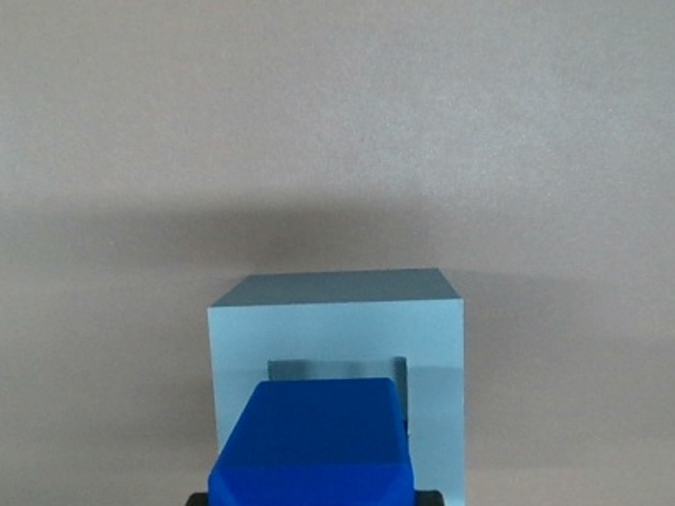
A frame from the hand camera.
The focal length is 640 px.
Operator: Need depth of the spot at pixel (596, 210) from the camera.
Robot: approximately 29.0cm
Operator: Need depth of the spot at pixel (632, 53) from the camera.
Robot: approximately 28.2cm
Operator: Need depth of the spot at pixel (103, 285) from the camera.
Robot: approximately 30.6cm
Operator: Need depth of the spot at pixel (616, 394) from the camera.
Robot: approximately 30.0cm
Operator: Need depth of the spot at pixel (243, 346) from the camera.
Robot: approximately 22.5cm
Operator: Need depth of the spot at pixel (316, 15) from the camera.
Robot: approximately 28.7cm
